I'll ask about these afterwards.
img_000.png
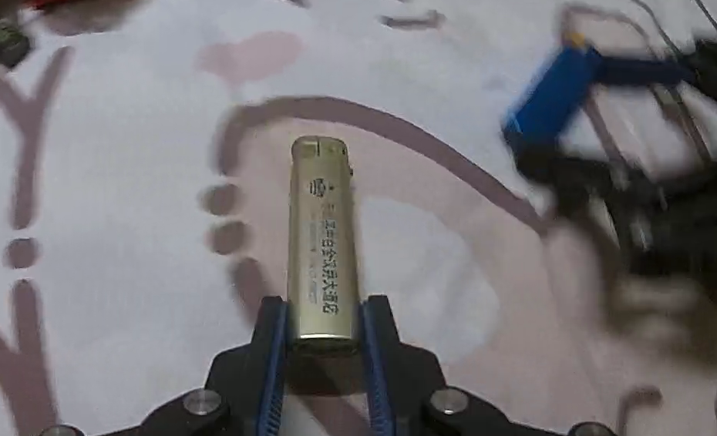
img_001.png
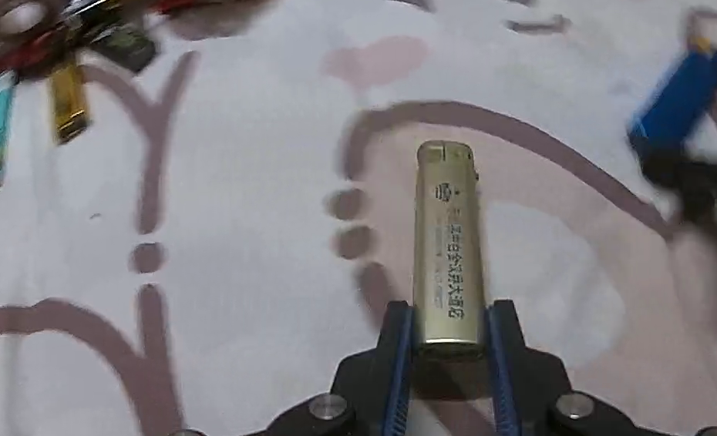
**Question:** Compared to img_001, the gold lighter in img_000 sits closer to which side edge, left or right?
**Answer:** Left

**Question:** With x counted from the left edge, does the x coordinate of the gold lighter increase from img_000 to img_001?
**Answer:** Yes

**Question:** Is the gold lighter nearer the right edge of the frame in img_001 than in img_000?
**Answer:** Yes

